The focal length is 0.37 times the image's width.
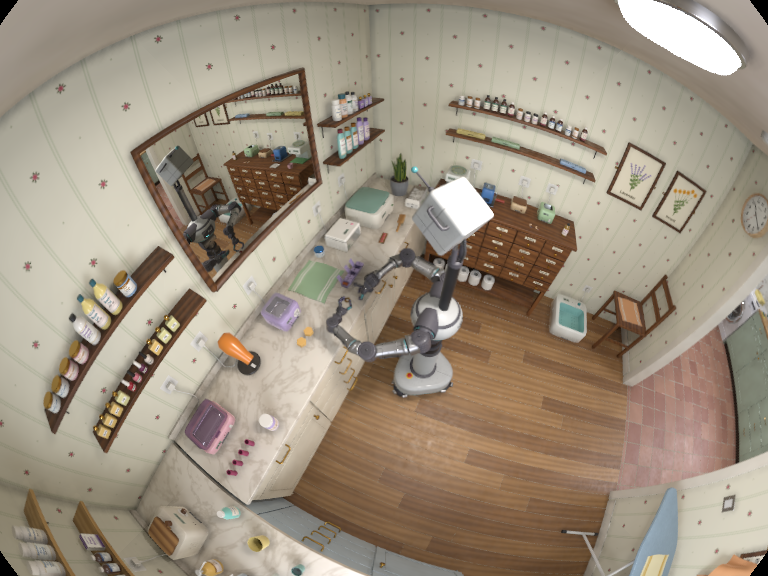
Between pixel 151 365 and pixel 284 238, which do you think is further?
pixel 284 238

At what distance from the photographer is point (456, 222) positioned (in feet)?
2.629

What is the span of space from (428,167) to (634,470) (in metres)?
3.234

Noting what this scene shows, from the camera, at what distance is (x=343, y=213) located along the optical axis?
2.063 metres

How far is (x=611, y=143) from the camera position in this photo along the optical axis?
4.111ft

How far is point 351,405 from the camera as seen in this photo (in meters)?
1.960

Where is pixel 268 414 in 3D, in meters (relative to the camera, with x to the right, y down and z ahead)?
(-0.511, 0.560, 1.083)

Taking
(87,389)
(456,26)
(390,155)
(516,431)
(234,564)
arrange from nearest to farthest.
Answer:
(87,389), (234,564), (456,26), (516,431), (390,155)

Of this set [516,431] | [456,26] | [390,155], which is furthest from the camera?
[390,155]

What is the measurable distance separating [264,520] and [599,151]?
271.8 cm

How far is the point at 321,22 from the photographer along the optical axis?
1003 millimetres

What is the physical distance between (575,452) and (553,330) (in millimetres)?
1114

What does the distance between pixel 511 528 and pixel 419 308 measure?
1.752 m

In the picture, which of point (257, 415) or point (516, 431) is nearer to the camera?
point (257, 415)

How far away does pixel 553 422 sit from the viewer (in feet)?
5.823

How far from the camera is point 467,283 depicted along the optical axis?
2497mm

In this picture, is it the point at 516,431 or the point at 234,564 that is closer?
the point at 234,564

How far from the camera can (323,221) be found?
1.883 meters

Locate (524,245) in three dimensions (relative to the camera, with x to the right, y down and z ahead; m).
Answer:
(1.023, -0.309, 1.853)

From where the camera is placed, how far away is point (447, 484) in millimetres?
1575

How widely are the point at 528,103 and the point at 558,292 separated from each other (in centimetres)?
180.3

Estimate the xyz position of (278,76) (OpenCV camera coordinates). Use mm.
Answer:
(-481, -965, 962)

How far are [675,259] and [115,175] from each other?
11.372ft
